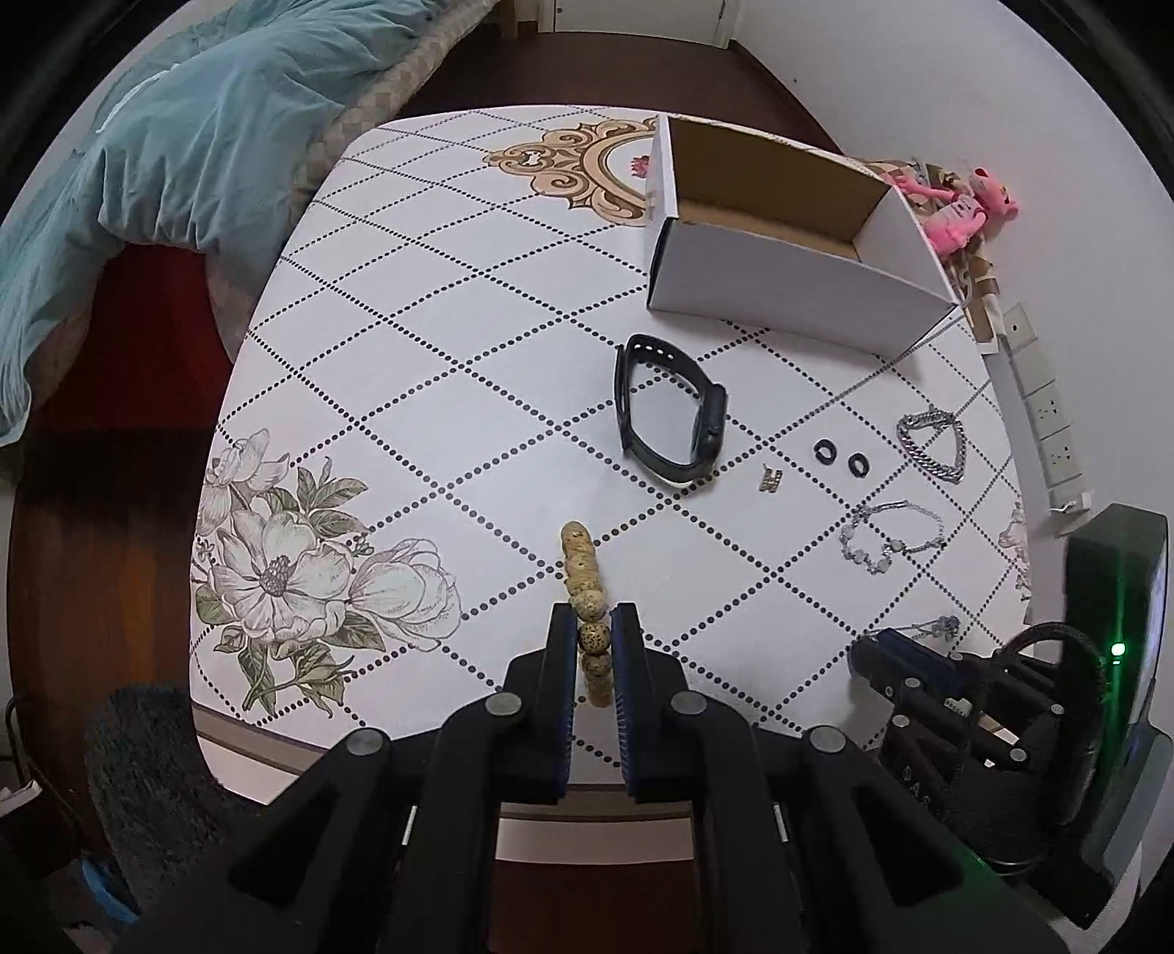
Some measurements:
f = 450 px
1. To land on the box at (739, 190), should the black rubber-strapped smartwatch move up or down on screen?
up
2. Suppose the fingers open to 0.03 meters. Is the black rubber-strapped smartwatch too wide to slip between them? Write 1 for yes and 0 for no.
1
